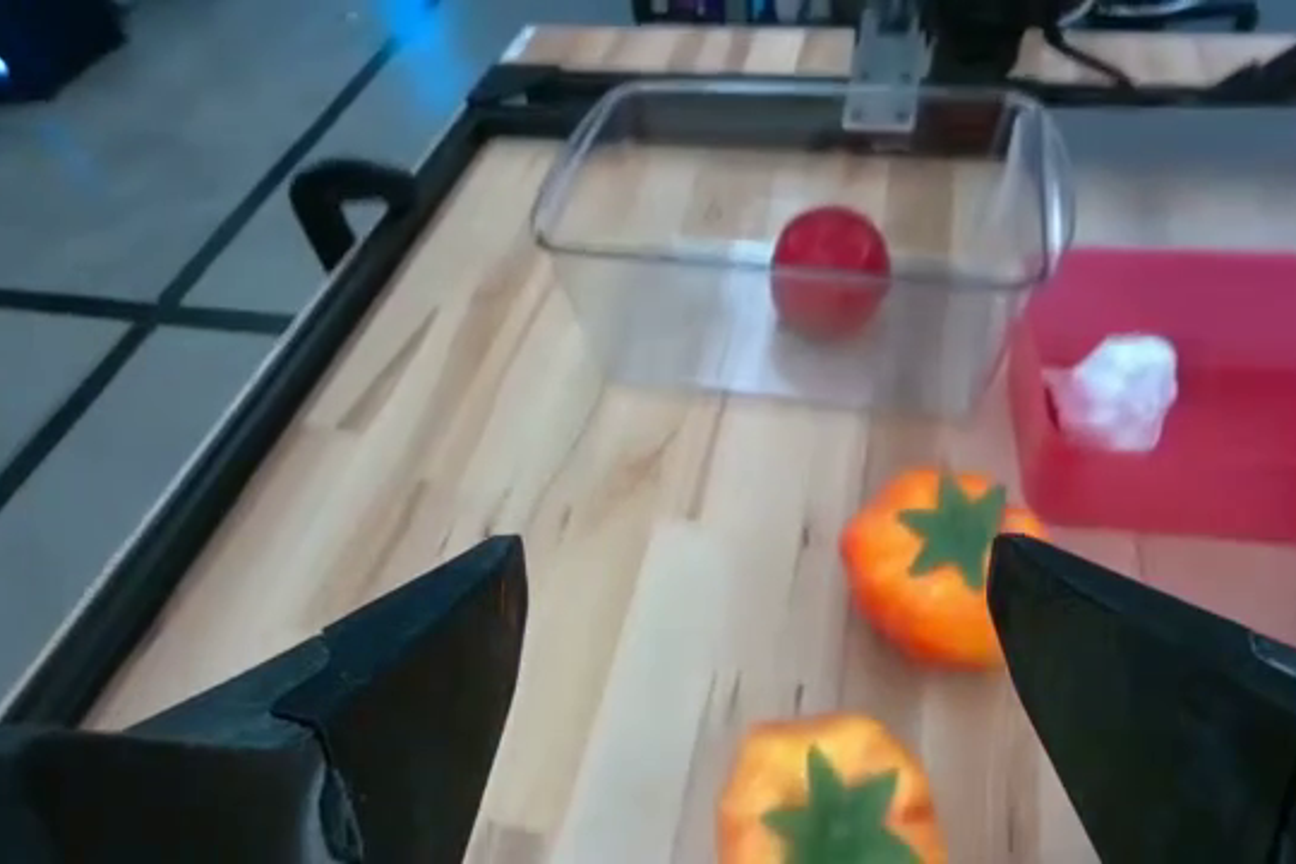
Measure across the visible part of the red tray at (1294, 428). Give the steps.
Physical size ≈ 13.4 cm
Edge pixels: (1225, 537), (1231, 253)
Apparent size = √((1231 - 1225)² + (537 - 253)²) = 284 px
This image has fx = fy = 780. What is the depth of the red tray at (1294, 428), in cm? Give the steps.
Depth = focal length × physical size / apparent size = 780 × 13.4 / 284 = 36.8 cm
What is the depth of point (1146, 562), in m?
0.343
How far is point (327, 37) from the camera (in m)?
2.767
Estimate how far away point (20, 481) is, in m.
1.574
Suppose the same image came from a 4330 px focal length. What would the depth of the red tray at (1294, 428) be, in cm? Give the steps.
Depth = focal length × physical size / apparent size = 4330 × 13.4 / 284 = 204.3 cm
